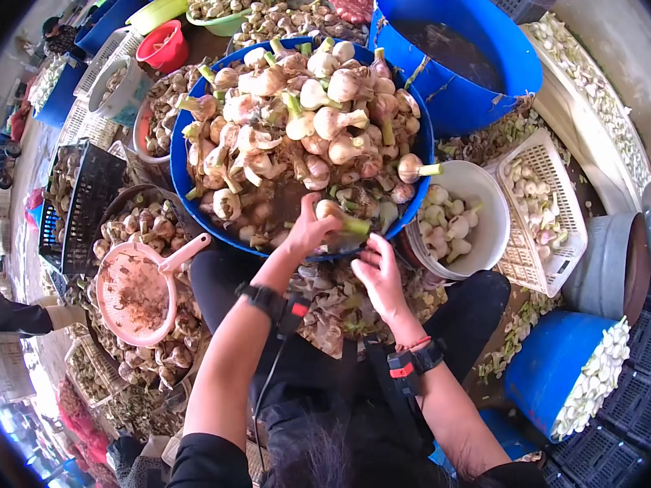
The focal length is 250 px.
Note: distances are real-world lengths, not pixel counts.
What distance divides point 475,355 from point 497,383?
901 millimetres

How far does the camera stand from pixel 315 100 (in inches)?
15.30

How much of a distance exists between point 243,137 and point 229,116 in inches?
3.68

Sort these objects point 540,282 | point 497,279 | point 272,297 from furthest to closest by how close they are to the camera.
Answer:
point 540,282 → point 497,279 → point 272,297

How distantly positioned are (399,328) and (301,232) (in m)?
0.213

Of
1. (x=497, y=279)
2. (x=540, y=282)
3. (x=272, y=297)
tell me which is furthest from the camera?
(x=540, y=282)

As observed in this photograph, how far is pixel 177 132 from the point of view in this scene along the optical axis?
48.9 centimetres

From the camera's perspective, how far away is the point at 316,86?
0.377 metres

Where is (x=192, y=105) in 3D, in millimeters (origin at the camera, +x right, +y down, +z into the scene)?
(-288, -290, 417)

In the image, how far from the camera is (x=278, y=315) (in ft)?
1.159

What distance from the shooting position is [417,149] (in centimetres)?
52.8

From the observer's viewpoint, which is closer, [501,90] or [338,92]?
[338,92]

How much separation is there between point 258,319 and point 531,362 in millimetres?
1207

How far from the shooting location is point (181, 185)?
494 mm

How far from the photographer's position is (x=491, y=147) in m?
0.783

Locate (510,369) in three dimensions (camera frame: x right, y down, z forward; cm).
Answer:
(89.9, 63.5, 86.4)

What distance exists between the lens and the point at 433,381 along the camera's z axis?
29.8cm

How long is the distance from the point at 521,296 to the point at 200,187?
1344 millimetres

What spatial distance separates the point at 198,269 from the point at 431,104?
762 mm

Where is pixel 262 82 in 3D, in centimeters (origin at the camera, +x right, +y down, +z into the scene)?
(-11.3, -27.9, 36.0)

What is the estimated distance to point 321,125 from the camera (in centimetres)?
38.7

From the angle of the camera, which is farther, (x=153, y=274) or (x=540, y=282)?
(x=540, y=282)

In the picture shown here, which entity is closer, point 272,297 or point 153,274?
point 272,297
